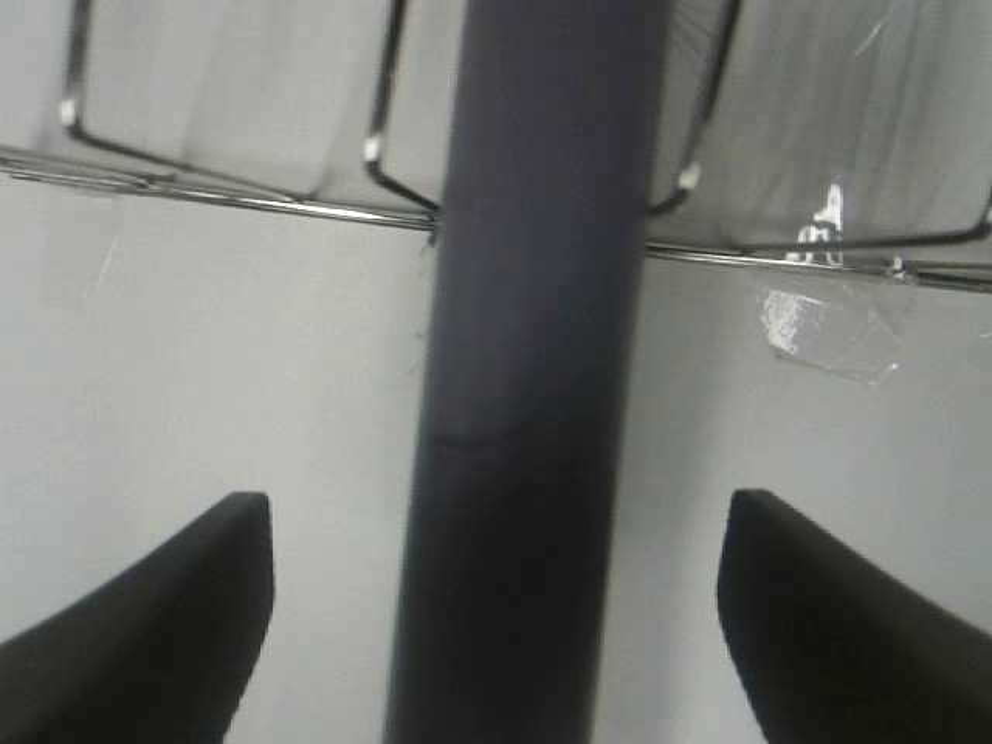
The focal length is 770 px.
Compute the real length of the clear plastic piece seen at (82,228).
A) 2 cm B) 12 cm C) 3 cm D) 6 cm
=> C
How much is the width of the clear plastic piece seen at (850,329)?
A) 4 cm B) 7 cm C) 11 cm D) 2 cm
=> D
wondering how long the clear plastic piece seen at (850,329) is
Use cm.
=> 4 cm
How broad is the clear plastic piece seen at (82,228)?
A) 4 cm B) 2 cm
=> B
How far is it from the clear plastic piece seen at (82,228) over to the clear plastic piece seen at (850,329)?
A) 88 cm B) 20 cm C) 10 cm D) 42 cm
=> B
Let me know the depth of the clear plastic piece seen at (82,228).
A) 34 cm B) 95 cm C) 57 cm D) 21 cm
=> D
